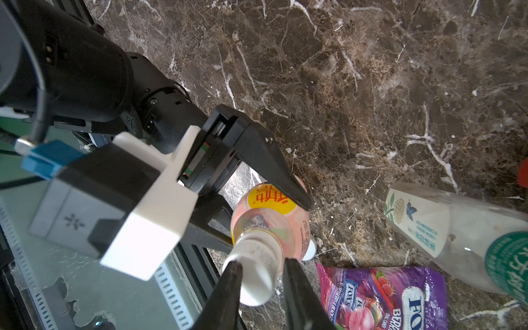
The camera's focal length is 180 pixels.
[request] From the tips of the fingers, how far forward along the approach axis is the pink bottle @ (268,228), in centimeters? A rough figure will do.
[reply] Approx. 3 cm
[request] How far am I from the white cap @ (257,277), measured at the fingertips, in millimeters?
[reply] Approx. 5 mm
